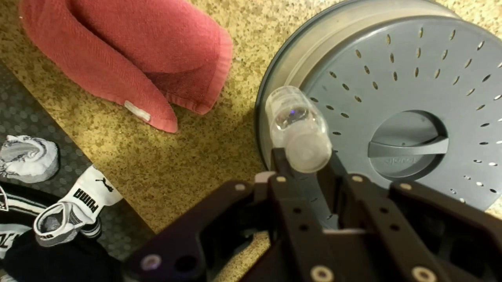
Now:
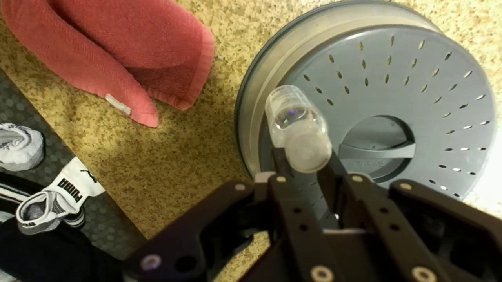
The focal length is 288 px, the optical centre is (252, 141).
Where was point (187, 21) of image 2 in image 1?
[205, 23]
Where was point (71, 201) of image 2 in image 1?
[87, 211]
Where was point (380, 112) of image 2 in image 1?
[410, 107]
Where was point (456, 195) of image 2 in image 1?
[493, 190]
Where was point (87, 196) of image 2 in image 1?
[103, 206]
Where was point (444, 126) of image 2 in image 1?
[478, 119]
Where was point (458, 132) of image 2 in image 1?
[493, 125]
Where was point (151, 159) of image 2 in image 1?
[171, 166]
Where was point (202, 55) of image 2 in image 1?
[221, 57]
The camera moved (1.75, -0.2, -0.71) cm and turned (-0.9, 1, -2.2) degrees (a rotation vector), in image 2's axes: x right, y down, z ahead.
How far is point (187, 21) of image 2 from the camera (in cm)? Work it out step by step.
In image 1: (205, 23)
Lens distortion: small
With the camera's turn undone = (205, 23) rotated by (0.9, -1, 2.2) degrees = (204, 15)
Disparity in x = 204 - 187 = 17 px
Pixels from centre = 204 - 252 = -48 px
Depth = (focal length × move right - pixels from centre × move ahead) / disparity = (288 × 1.75 - (-48) × (-0.71)) / 17 = (504 - 34.08) / 17 = 469.92 / 17 = 27.6 cm
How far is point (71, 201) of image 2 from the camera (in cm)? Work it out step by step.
In image 1: (87, 211)
Lens distortion: small
With the camera's turn undone = (87, 211) rotated by (0.9, -1, 2.2) degrees = (78, 200)
Disparity in x = 78 - 71 = 7 px, too small to triangulate
Depth ≈ 53.5 cm
